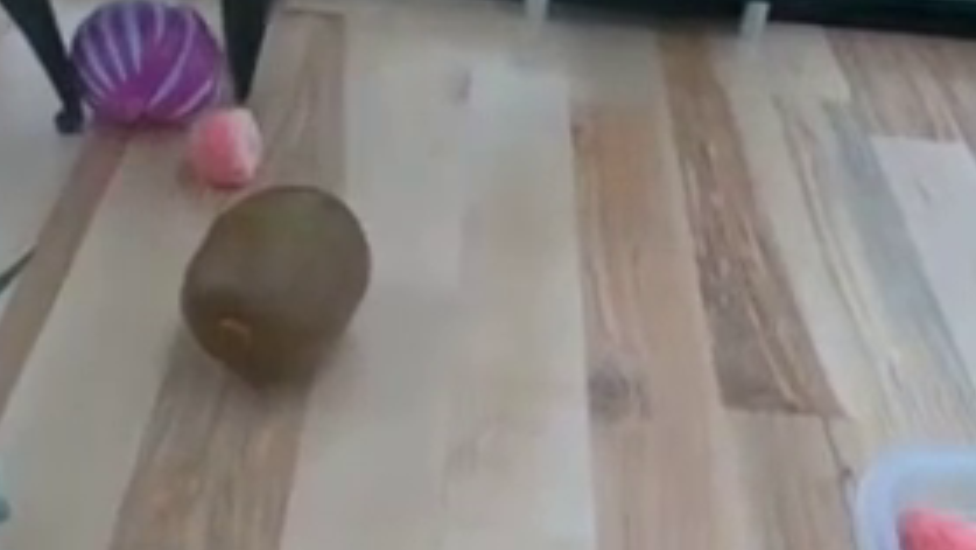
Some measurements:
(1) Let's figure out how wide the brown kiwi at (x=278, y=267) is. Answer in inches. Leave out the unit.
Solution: 1.9
